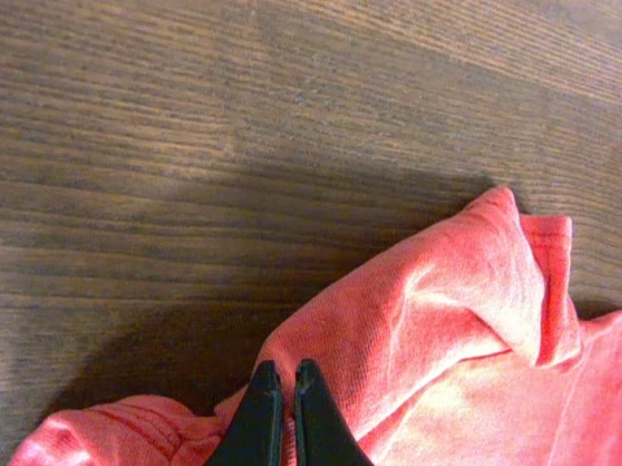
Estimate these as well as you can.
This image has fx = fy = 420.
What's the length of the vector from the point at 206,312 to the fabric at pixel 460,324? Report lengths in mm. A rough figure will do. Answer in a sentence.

Taking depth into account, the point at 206,312 and the fabric at pixel 460,324 are 97 millimetres apart.

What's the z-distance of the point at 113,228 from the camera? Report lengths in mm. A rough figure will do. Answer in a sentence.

From the lens, the point at 113,228 is about 125 millimetres away.

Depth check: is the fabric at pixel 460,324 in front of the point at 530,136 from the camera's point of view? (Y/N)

Y.

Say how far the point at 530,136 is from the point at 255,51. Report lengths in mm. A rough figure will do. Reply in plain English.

Straight-line distance, the point at 530,136 to the point at 255,51: 139 millimetres.

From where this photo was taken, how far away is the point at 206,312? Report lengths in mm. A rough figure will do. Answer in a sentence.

The photo places the point at 206,312 at a depth of 139 millimetres.

